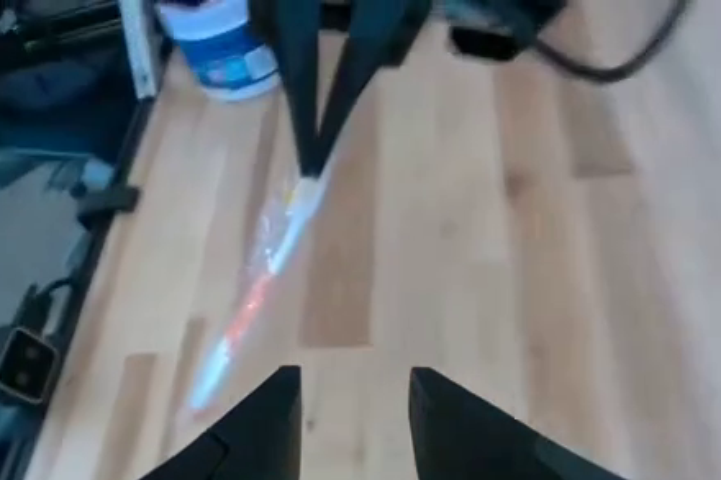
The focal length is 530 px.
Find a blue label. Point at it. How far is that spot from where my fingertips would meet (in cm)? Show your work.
Where the fingertips would meet: pixel (357, 387), depth ≈ 10.9 cm
Blue label: pixel (230, 59), depth ≈ 46.0 cm
Forward = object depth - fingertip depth = 46.0 - 10.9 = 35.1 cm
Right of the fingertips ≈ -7.6 cm
Down from the fingertips ≈ -22.4 cm
Distance = √(forward² + right² + down²) = √(35.1² + (-7.6)² + (-22.4)²) = 42.3 cm
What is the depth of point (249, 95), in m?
0.489
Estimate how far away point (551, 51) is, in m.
0.414
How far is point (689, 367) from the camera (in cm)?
27.2
